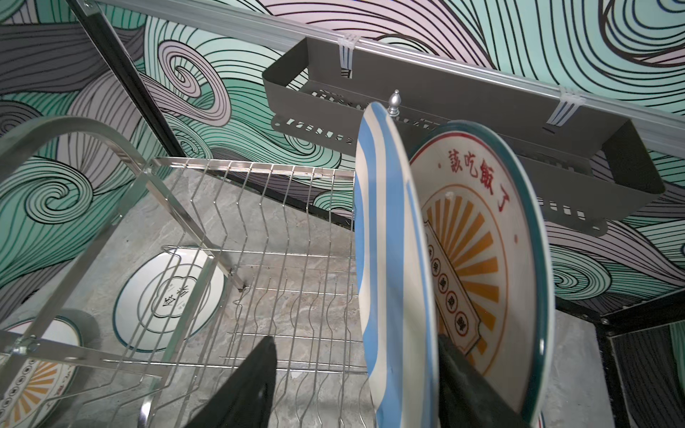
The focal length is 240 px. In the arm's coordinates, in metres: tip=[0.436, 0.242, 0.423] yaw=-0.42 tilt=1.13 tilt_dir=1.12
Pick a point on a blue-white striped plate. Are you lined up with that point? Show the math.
Blue-white striped plate: pixel (407, 344)
Going straight down, the gripper lands at: (334, 397)
Error right in the image ~ 0.020 m
Error up in the image ~ -0.001 m
Image right, in the arm's axes = (cos(yaw), sin(yaw)) = (cos(-0.42), sin(-0.42)) = (0.913, -0.408)
Image up, in the arm's axes = (-sin(yaw), cos(yaw)) = (0.408, 0.913)
Move = error right * image right + error up * image up = 0.020 * (0.913, -0.408) + (-0.001) * (0.408, 0.913) = (0.018, -0.009) m
New position = tip + move = (0.436, 0.242) + (0.018, -0.009) = (0.454, 0.233) m
Length of the move = sqrt(0.018**2 + (-0.009)**2) = 0.02012 m
Lined up (within 0.02 m)? 0.02012 >= 0.02, so no
